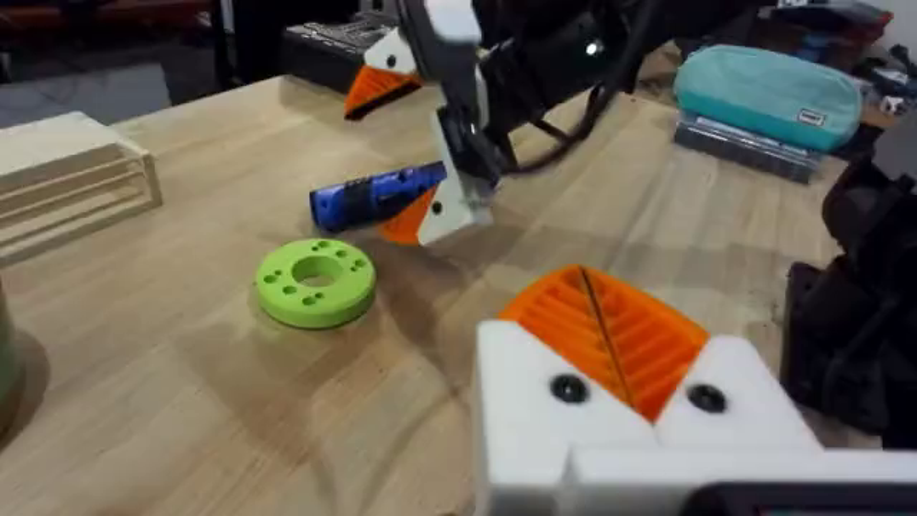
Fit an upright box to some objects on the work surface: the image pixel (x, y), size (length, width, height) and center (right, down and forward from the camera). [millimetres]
green round disc: [307, 283], [84, 80, 21], [-108, 23, 399] mm

